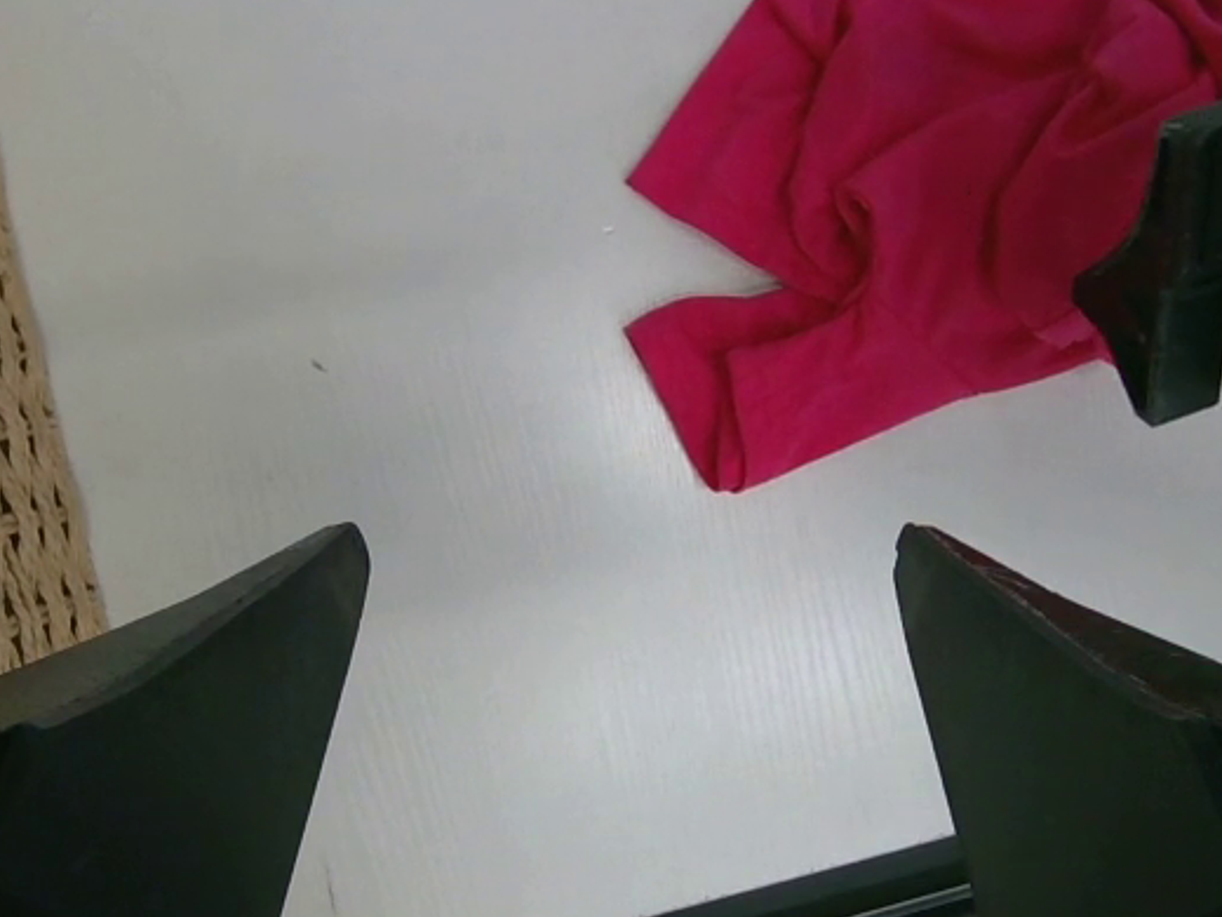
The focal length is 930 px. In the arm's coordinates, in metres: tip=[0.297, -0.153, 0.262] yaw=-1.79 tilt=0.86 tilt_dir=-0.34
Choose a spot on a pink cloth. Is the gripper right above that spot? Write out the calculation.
Pink cloth: at (917, 132)
Spot straight below the gripper: (558, 454)
Offset right in the picture ~ 0.150 m
Offset up in the picture ~ 0.135 m
Picture right, in the arm's axes = (cos(yaw), sin(yaw)) = (cos(-1.79), sin(-1.79)) = (-0.217, -0.976)
Picture up, in the arm's axes = (-sin(yaw), cos(yaw)) = (0.976, -0.217)
Move = offset right * picture right + offset up * picture up = 0.150 * (-0.217, -0.976) + 0.135 * (0.976, -0.217) = (0.099, -0.176) m
New position = tip + move = (0.297, -0.153) + (0.099, -0.176) = (0.396, -0.329) m
Distance to move = sqrt(0.099**2 + (-0.176)**2) = 0.202 m
Lined up (within 0.02 m)? 0.202 >= 0.02, so no
